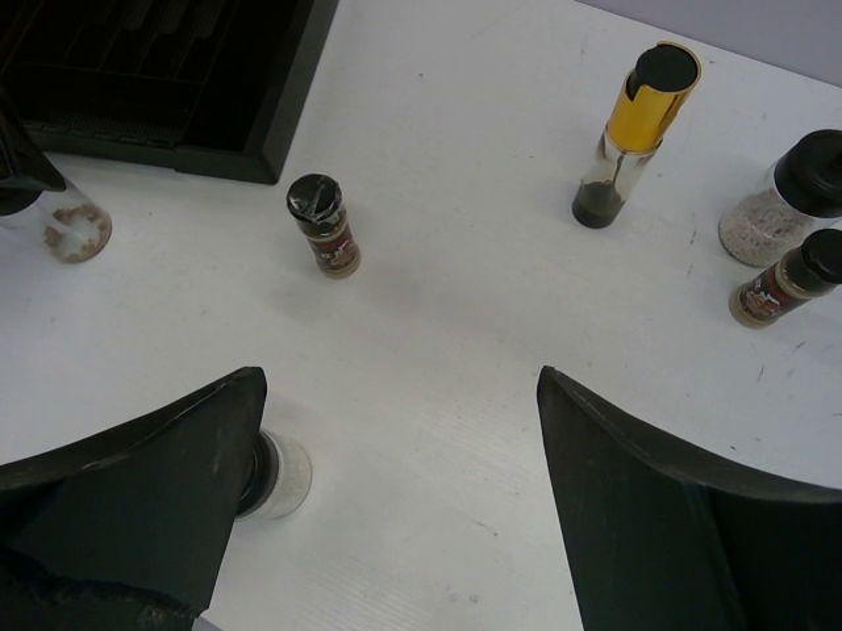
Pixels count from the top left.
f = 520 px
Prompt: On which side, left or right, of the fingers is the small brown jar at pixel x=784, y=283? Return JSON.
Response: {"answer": "right"}

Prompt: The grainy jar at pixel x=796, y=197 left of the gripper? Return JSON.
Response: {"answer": false}

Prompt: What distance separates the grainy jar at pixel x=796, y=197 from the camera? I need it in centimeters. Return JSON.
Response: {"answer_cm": 37.6}

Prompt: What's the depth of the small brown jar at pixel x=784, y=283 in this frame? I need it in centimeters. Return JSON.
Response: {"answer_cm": 37.6}

